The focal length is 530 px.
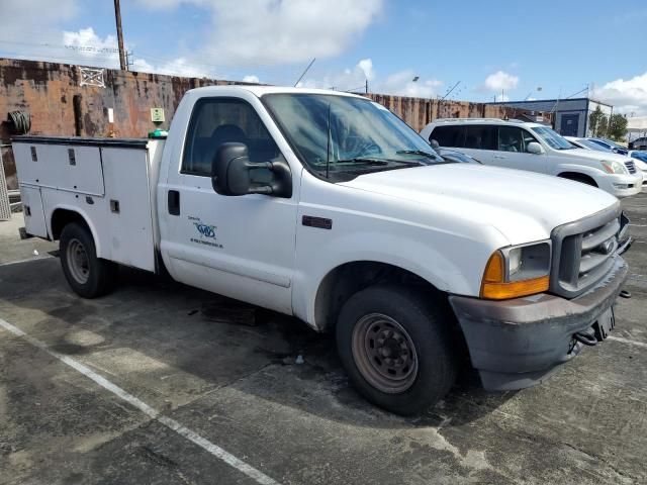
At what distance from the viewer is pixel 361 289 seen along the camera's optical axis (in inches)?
136

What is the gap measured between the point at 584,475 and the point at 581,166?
30.3 ft

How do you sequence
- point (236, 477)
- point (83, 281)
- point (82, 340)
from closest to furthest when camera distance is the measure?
1. point (236, 477)
2. point (82, 340)
3. point (83, 281)

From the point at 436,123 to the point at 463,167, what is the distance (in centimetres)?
863

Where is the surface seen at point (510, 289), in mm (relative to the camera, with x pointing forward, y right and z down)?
(2719, 952, 240)

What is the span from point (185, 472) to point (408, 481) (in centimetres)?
114

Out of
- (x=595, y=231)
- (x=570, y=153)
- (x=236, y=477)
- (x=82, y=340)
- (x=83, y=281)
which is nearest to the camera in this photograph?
(x=236, y=477)

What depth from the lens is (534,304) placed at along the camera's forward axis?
2.72 m

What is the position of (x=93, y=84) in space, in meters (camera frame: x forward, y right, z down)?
(12.50, -5.40, -3.71)

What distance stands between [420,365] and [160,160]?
2788 millimetres

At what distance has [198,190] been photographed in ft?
13.3

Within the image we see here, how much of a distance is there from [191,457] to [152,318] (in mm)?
2352

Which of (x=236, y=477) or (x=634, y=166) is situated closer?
(x=236, y=477)

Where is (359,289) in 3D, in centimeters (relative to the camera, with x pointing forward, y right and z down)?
(353, 24, 31)

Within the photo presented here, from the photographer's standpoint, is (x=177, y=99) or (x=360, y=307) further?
(x=177, y=99)

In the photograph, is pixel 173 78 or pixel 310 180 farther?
pixel 173 78

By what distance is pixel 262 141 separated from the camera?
3732 millimetres

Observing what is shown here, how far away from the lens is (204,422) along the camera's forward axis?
3.20 meters

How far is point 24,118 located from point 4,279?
6.22 metres

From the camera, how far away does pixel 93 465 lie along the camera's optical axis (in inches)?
111

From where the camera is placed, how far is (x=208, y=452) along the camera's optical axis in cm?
291

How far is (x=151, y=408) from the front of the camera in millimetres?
3375

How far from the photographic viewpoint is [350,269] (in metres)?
3.46
